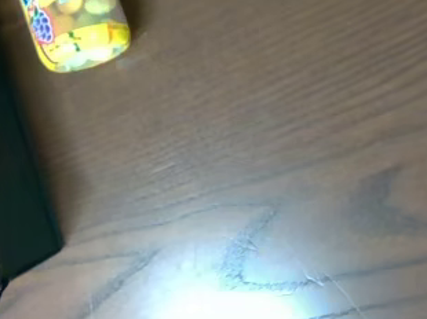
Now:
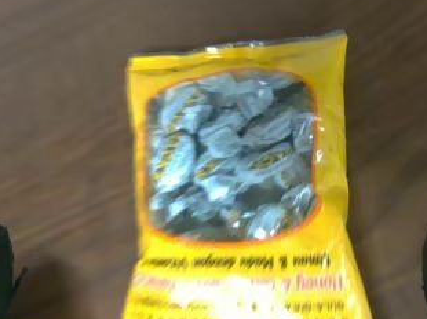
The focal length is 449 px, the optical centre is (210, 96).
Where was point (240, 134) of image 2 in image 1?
out of view
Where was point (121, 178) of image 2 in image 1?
out of view
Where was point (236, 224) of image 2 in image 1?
out of view
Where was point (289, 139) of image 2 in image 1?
out of view
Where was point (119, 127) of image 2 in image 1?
out of view
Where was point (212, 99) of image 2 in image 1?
out of view
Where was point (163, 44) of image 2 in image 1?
out of view
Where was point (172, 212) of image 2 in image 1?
out of view
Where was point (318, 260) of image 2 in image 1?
out of view
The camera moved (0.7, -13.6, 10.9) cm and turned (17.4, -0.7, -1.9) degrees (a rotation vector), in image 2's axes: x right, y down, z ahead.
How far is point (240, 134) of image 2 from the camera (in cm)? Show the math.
In image 1: out of view, so can't triangulate
Estimated depth ≈ 19.7 cm
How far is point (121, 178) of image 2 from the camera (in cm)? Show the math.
In image 1: out of view, so can't triangulate
Estimated depth ≈ 23.4 cm
